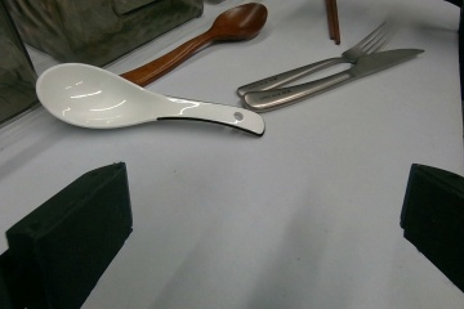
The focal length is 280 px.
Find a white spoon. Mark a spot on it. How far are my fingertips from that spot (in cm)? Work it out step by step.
Where the fingertips would meet: at (265, 173), depth ≈ 11.4 cm
White spoon: at (87, 95), depth ≈ 17.1 cm
Ahead = object depth - fingertip depth = 17.1 - 11.4 = 5.7 cm
Right of the fingertips ≈ -10.4 cm
Down from the fingertips ≈ -4.4 cm
Distance = sqrt(ahead^2 + right^2 + down^2) = sqrt(5.7^2 + (-10.4)^2 + (-4.4)^2) = 12.6 cm
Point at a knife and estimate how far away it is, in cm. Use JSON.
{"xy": [262, 101], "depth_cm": 20.5}
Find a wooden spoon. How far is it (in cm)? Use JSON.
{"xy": [237, 23], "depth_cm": 25.5}
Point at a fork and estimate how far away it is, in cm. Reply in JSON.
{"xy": [374, 41], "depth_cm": 30.8}
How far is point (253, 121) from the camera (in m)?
0.185
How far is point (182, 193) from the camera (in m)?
0.153
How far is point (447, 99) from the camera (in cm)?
25.5
